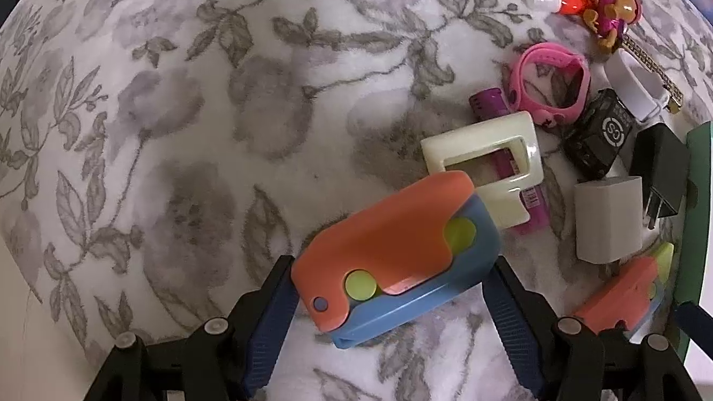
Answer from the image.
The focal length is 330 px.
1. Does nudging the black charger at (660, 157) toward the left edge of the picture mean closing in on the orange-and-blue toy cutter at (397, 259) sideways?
yes
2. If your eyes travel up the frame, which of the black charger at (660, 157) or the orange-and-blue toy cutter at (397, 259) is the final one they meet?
the black charger
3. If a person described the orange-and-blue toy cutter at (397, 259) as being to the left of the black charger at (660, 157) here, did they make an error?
no
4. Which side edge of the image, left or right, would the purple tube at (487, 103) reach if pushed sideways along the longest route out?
left
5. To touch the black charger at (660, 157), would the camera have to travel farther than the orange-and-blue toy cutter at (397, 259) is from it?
yes
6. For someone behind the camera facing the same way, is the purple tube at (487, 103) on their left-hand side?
no
